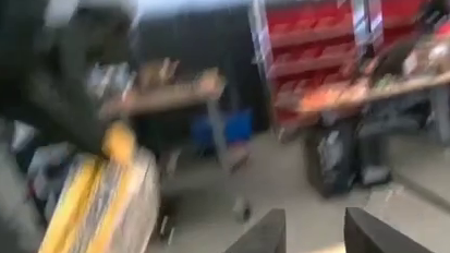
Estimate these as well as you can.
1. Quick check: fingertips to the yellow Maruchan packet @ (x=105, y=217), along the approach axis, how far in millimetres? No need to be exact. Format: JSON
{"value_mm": 73}
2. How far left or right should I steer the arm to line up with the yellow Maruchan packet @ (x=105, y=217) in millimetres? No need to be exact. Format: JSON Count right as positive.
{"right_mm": -106}
